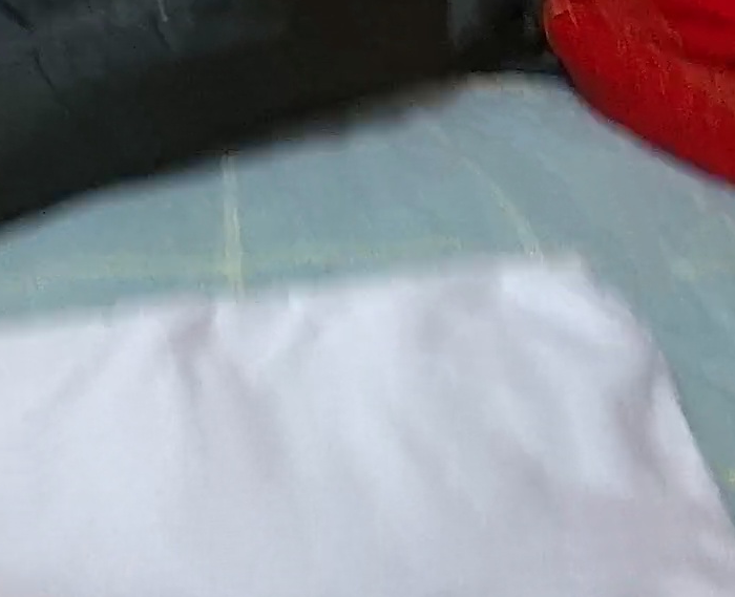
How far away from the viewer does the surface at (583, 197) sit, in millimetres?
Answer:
The camera is 492 millimetres from the surface at (583, 197).
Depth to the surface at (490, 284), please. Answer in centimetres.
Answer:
31.8 centimetres, roughly.
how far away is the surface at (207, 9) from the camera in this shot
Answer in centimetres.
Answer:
Looks like 43.0 centimetres.
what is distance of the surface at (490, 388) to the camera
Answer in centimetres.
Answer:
Its depth is about 25.8 centimetres.
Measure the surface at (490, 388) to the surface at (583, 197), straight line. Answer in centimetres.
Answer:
Estimated: 27.2 centimetres.
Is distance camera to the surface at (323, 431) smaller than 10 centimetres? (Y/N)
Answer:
N
